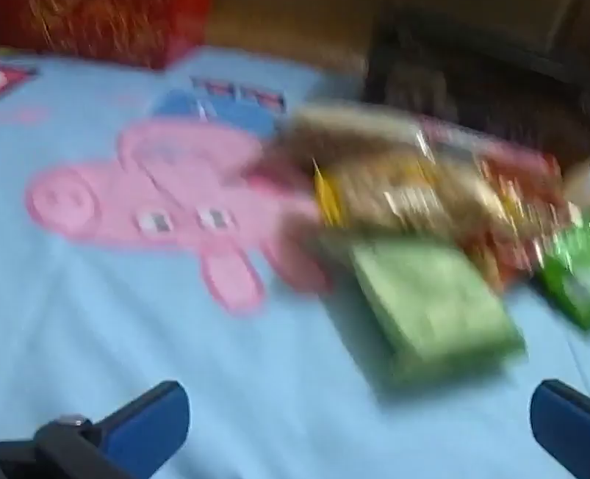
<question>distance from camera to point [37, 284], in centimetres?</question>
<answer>About 20.7 centimetres</answer>
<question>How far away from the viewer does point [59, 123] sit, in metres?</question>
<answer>About 0.321 metres</answer>
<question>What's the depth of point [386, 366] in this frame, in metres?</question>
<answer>About 0.208 metres</answer>
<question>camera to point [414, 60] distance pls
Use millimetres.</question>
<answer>About 365 millimetres</answer>
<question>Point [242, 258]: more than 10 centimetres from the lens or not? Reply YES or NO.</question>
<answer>YES</answer>
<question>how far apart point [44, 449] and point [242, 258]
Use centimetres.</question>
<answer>About 16.7 centimetres</answer>
